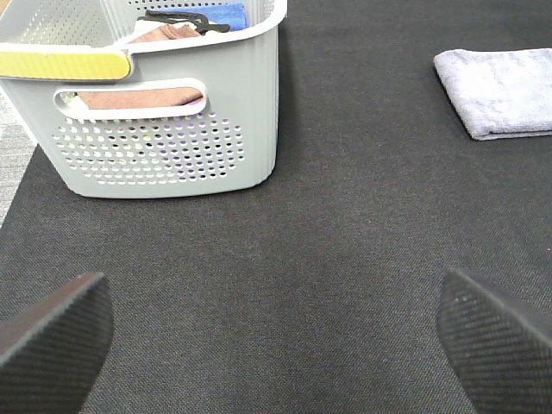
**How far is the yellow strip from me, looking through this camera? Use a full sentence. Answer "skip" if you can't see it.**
The camera sees the yellow strip at a depth of 11.8 inches.

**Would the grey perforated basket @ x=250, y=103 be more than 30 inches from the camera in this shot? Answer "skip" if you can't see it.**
no

